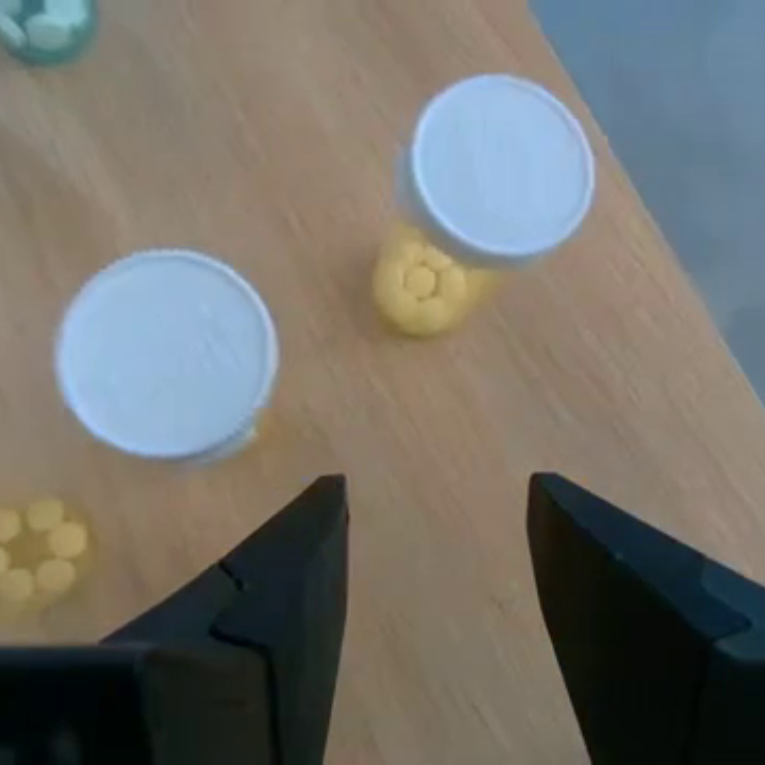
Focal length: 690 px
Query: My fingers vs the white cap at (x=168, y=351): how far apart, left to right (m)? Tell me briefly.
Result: That's 0.037 metres to the left.
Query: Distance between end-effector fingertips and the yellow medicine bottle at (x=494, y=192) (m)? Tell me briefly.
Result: Around 0.047 metres to the yellow medicine bottle at (x=494, y=192).
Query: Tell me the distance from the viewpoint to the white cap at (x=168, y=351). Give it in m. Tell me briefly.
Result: Its depth is about 0.084 metres.
